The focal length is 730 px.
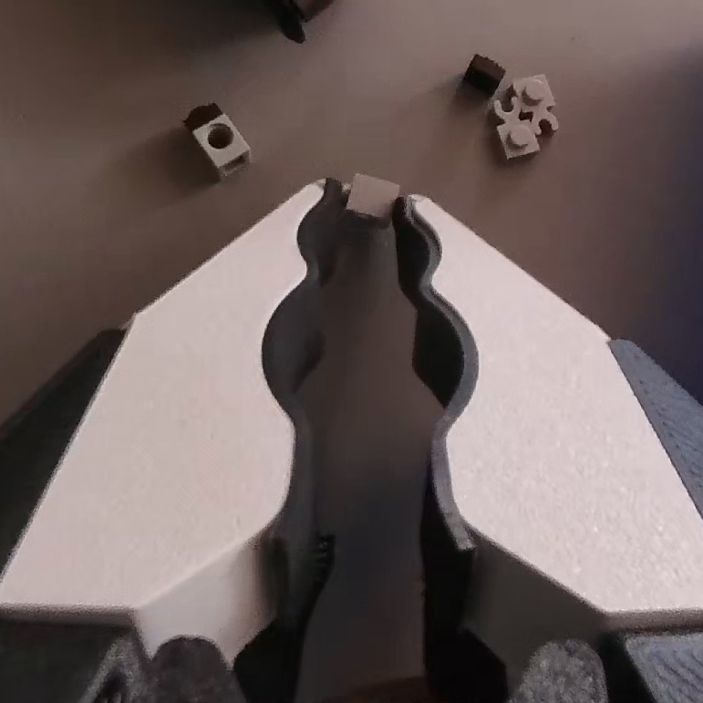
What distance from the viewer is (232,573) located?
7.1cm

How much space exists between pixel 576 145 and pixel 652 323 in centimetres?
4.4

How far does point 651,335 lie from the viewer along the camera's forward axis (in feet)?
0.52

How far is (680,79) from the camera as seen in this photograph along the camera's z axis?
0.17 metres

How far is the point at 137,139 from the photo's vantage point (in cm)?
15.7

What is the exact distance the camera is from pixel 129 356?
0.09 meters

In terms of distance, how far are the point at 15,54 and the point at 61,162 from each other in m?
0.03

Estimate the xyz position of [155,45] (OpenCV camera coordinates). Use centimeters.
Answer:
(-4.4, -7.0, 15.9)

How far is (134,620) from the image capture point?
2.65 inches

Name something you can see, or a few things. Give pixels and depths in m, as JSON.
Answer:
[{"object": "dark brick", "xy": [483, 74], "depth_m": 0.156}, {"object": "small grey brick", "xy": [373, 205], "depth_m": 0.148}]

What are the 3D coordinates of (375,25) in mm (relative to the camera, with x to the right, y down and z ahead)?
(6, -77, 163)

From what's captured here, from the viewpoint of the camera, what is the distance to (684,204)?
16.3 cm

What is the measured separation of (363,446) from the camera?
15.3 centimetres
